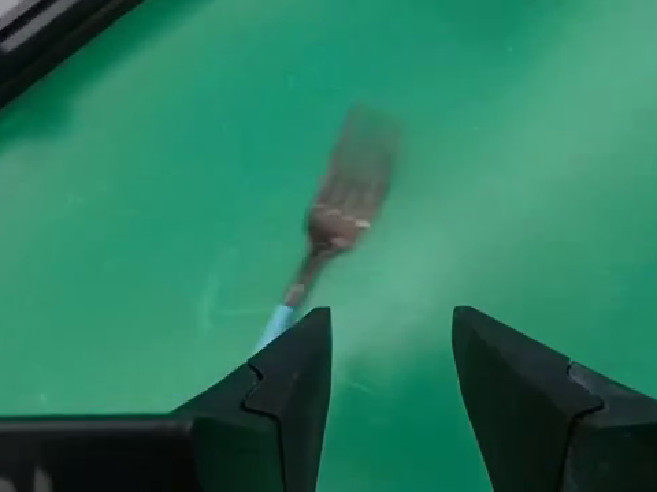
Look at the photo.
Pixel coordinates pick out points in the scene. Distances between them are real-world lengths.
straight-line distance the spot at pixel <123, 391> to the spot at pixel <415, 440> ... 102 mm
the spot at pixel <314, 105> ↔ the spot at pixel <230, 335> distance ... 99 mm
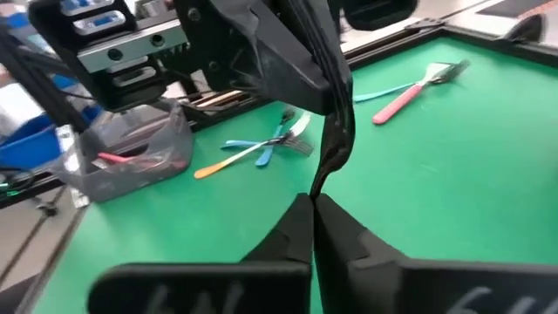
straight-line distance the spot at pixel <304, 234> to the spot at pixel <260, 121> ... 456 mm
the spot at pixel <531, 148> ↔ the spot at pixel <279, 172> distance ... 280 mm
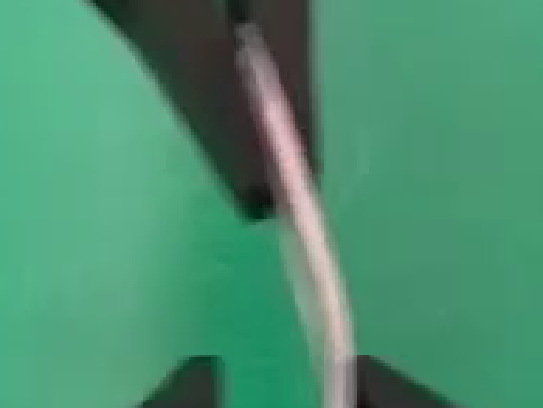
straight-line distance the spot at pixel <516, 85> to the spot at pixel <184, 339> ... 150 mm
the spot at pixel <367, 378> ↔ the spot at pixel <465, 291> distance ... 175 mm
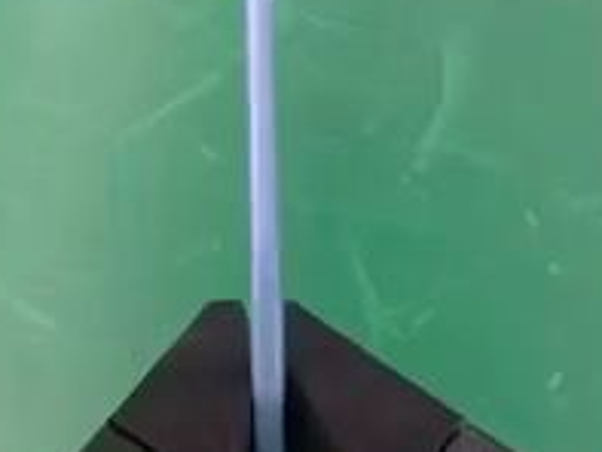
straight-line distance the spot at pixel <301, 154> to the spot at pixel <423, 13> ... 48 mm
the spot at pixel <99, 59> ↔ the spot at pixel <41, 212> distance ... 39 mm
